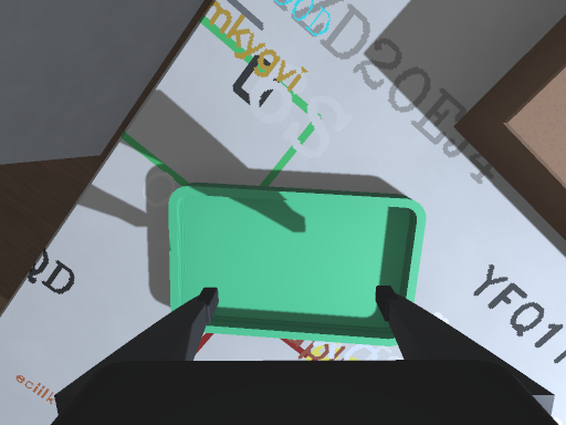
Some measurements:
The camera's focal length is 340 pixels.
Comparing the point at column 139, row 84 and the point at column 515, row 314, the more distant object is the point at column 139, row 84.
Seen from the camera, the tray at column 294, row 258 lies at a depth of 177 millimeters.
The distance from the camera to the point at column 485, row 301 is 181 millimeters.
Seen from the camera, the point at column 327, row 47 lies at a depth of 158 millimeters.
